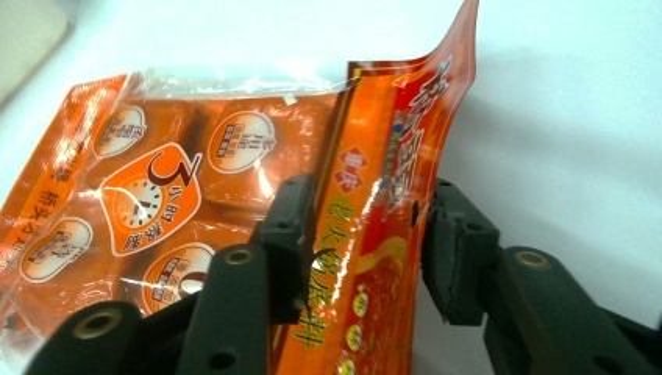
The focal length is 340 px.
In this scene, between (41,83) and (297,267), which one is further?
(41,83)

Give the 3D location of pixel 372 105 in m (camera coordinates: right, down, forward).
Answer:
(0.020, -0.039, 0.163)

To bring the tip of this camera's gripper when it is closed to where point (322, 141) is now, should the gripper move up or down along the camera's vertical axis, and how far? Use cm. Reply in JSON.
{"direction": "up", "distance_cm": 2.8}

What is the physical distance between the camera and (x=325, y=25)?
212mm

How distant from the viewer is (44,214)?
0.593 ft

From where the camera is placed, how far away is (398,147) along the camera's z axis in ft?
0.492

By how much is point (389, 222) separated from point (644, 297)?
90 millimetres

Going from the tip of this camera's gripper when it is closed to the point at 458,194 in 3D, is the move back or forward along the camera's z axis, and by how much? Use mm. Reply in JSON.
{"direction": "back", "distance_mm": 22}

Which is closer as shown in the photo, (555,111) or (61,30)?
(555,111)

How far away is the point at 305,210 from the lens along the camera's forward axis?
0.084 m

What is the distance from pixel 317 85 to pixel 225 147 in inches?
2.33

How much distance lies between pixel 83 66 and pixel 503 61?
304 millimetres

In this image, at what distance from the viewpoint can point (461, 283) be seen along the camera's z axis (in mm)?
76

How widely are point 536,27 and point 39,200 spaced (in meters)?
0.278

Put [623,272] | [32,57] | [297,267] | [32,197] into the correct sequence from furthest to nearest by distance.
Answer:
[32,57], [32,197], [623,272], [297,267]

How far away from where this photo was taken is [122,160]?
17.8cm

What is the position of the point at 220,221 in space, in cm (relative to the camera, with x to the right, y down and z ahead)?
(-4.8, 1.5, 14.9)

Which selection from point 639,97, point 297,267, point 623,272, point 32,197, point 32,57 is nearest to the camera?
point 297,267

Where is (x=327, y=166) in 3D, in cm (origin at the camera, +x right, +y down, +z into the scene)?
(-0.1, -0.9, 15.2)

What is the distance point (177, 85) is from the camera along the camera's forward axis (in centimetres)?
21.3

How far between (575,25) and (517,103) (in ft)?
0.165

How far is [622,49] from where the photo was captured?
0.495ft

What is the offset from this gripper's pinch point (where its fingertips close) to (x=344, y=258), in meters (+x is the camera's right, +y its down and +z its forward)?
(-0.003, 0.022, 0.023)

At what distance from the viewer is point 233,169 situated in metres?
0.159

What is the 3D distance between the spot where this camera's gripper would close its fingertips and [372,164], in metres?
0.042

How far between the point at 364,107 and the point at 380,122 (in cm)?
1.2

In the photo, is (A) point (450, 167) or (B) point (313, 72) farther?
(B) point (313, 72)
